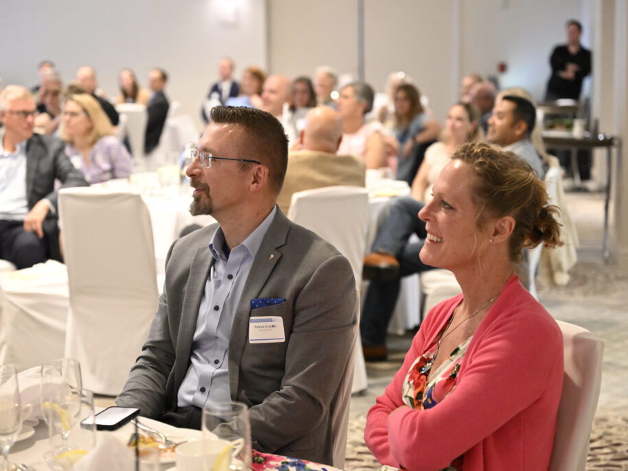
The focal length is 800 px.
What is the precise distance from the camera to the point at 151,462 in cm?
122

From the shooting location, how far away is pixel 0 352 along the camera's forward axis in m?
4.03

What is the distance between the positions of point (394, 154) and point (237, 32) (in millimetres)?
8463

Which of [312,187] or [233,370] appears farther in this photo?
[312,187]

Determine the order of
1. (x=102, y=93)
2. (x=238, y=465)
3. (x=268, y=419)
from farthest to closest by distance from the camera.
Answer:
(x=102, y=93)
(x=268, y=419)
(x=238, y=465)

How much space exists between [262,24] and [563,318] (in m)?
10.5

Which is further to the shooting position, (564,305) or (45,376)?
(564,305)

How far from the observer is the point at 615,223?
6968 millimetres

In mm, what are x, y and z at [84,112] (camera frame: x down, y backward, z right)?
(-909, -5920, -1691)

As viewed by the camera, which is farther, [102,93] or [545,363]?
[102,93]

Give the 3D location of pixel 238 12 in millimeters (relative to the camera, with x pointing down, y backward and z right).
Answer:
(-4000, -14436, -1362)

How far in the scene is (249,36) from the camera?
14491 mm

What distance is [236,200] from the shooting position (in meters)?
2.15

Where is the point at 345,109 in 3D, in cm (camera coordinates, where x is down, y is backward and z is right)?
(-99, -636, 25)

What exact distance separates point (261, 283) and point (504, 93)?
3.38 metres

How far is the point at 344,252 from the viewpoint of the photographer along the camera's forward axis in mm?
3932

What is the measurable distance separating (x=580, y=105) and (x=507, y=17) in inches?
106

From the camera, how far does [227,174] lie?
215 centimetres

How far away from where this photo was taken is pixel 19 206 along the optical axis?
518 centimetres

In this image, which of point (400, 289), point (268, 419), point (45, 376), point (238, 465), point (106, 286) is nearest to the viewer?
point (238, 465)

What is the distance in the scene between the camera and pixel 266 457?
1.51 m

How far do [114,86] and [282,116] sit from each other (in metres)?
7.88

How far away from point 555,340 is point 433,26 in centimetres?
1346
